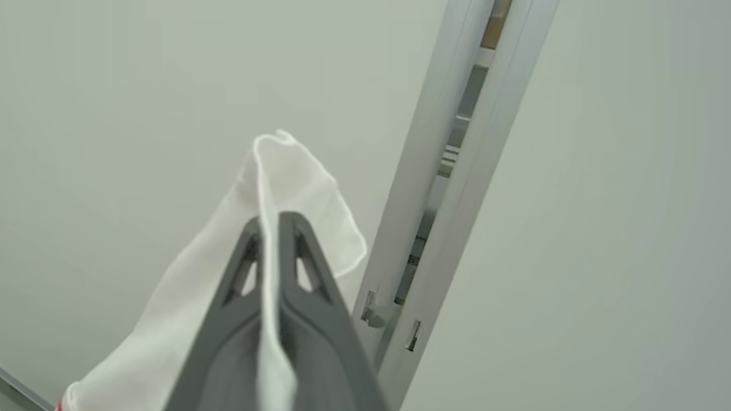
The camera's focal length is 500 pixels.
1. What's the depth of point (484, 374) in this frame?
The distance from the camera to point (484, 374) is 20.3 inches.
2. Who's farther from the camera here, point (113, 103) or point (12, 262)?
Of point (113, 103) and point (12, 262), the one sitting further away is point (12, 262).
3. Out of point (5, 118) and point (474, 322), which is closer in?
Of the two, point (5, 118) and point (474, 322), the one nearest the camera is point (474, 322).
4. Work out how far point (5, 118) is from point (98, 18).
The distance of point (5, 118) from point (98, 18) is about 9.5 inches.
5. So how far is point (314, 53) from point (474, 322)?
The estimated distance from point (474, 322) to point (314, 53) is 12.0 inches.
